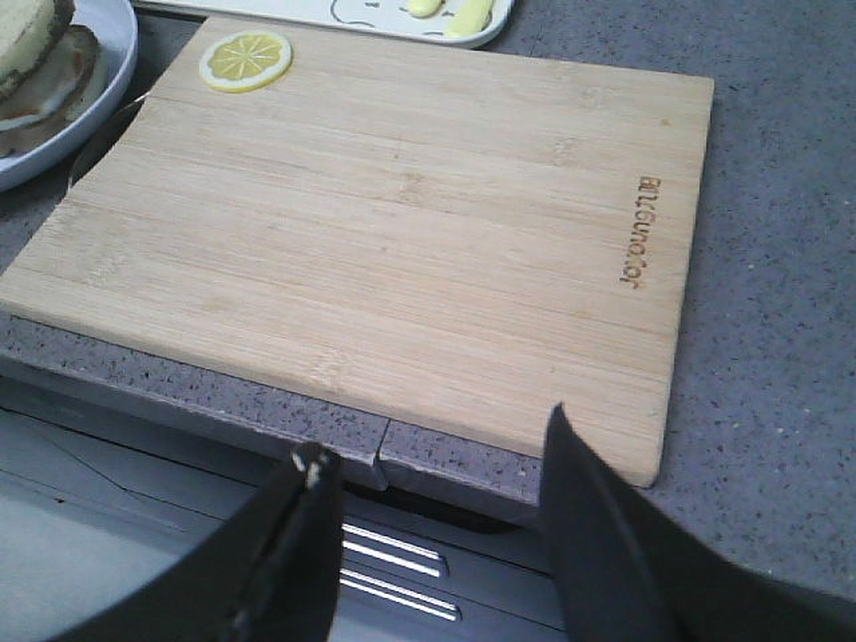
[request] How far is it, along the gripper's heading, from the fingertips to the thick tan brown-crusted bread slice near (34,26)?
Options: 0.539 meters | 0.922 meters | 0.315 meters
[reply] 0.315 meters
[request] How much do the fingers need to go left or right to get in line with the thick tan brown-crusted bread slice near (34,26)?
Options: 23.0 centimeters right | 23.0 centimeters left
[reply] 23.0 centimeters left
